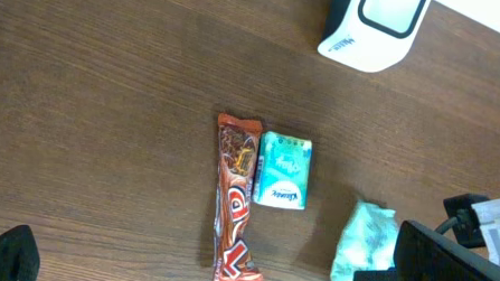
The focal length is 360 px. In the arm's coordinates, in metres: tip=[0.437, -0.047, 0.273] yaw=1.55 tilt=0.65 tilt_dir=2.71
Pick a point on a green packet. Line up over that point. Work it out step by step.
Green packet: at (286, 151)
Spot straight below the gripper: (135, 182)
Error right in the image ≈ 0.151 m
Error up in the image ≈ 0.034 m
Image right, in the arm's axes = (cos(yaw), sin(yaw)) = (cos(1.55), sin(1.55)) = (0.021, 1.000)
Image up, in the arm's axes = (-sin(yaw), cos(yaw)) = (-1.000, 0.021)
Move = error right × image right + error up × image up = 0.151 × (0.021, 1.000) + 0.034 × (-1.000, 0.021) = (-0.031, 0.152) m
Goal = tip + move = (0.437, -0.047) + (-0.031, 0.152) = (0.406, 0.105) m
Distance to move = √((-0.031)² + 0.152²) = 0.155 m
Already lined up (within 0.02 m)? 0.155 ≥ 0.02, so no
